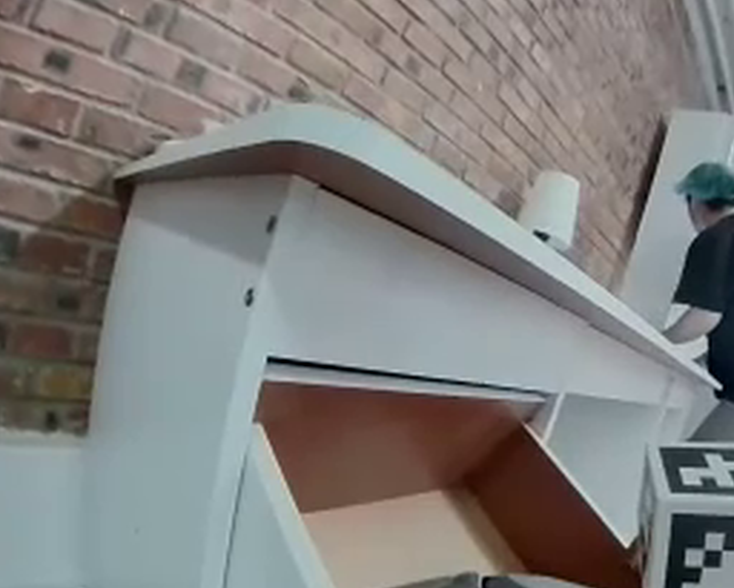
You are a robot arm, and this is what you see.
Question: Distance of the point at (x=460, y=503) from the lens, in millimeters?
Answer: 389 mm.

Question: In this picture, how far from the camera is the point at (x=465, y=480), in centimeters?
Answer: 41.1 cm.

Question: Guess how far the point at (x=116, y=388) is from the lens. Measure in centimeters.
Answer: 41.6 cm.

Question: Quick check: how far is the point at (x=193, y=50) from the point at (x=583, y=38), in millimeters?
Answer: 1155 mm.

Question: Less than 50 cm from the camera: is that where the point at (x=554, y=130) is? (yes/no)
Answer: No.

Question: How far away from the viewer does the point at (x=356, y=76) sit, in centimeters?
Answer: 79.5 cm.

